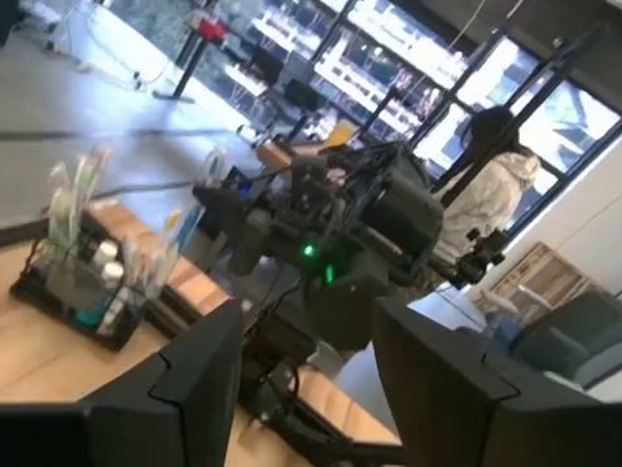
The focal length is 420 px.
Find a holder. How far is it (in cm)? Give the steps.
Position in the image: (58, 284)
Edge pixels: (32, 244), (148, 309)
Span in pixels = √((148 − 32)² + (309 − 244)²) = 133 px
Real span ≈ 15.4 cm
Distance = focal length × real span / span in pixels = 420 × 15.4 / 133 = 48.6 cm
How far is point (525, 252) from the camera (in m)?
4.087
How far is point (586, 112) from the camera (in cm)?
373.7
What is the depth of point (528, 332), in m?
2.506
